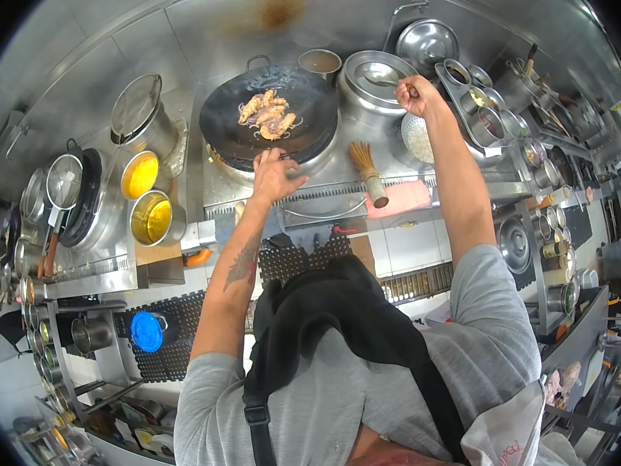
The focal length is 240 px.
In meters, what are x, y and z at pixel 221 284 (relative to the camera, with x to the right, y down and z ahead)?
(-0.154, 0.087, 0.382)

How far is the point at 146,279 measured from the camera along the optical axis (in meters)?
0.73

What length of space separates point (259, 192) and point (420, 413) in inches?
18.46

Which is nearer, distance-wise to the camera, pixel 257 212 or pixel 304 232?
pixel 257 212

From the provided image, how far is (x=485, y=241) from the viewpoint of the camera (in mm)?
282

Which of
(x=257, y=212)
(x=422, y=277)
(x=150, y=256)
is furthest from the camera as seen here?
(x=422, y=277)

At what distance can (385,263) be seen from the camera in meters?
1.51

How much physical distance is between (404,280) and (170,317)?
1.64 m

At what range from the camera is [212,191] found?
0.81m

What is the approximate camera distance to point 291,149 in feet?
2.55

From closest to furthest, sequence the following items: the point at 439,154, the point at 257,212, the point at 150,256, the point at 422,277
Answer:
the point at 439,154, the point at 257,212, the point at 150,256, the point at 422,277

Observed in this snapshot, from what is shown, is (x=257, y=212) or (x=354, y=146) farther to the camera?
(x=354, y=146)

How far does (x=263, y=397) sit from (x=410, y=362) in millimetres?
160

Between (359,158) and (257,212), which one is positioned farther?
(359,158)

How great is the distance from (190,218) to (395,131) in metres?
0.86

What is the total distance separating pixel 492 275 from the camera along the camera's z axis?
23.3 cm

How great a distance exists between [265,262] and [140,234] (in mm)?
890

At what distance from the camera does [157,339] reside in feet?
3.61

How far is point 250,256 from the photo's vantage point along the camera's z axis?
1.409 feet

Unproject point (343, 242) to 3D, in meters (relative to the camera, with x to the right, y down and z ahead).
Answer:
(0.208, 0.061, 1.497)

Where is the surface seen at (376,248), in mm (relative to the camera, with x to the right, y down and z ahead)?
(430, 102, 1508)

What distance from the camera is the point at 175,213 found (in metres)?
0.70

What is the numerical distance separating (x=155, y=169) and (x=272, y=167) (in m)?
0.47
